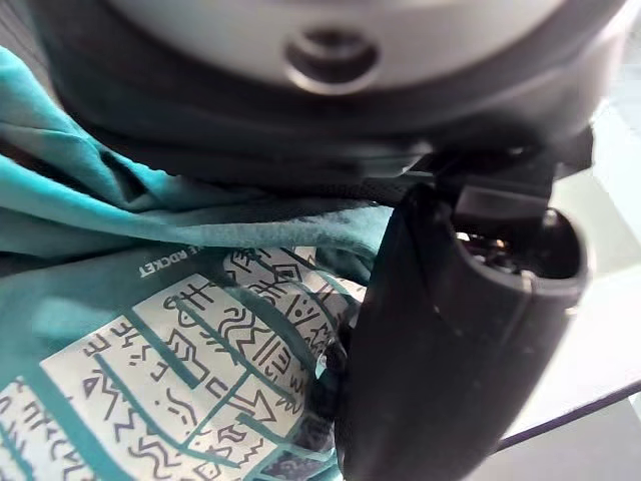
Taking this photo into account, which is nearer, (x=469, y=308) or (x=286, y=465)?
(x=469, y=308)

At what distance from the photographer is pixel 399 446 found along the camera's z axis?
0.063 meters

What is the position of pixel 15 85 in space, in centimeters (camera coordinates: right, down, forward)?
(-9.2, -5.0, 8.3)

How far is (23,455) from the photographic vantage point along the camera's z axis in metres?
0.075

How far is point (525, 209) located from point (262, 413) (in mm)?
79

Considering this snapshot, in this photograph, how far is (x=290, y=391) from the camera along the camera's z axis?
0.083 meters

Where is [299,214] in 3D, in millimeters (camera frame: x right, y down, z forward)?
(-10, -13, 92)

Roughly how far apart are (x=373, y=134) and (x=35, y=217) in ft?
0.313

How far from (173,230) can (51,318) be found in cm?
4.2

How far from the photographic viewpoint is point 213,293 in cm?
8.8

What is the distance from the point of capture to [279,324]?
8.6cm

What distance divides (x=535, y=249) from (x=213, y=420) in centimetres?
8.5

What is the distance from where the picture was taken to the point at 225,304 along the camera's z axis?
8.7 cm

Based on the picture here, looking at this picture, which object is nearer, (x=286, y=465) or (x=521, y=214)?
(x=521, y=214)

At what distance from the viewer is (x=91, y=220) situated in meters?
0.083

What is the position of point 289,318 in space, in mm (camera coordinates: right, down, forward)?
(-13, 18, 86)

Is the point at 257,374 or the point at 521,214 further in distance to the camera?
the point at 257,374

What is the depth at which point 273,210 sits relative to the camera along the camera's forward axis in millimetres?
90

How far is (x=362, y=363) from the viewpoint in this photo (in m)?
0.067

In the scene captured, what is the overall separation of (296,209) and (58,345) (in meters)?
0.078

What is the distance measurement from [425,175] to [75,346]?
0.103 metres
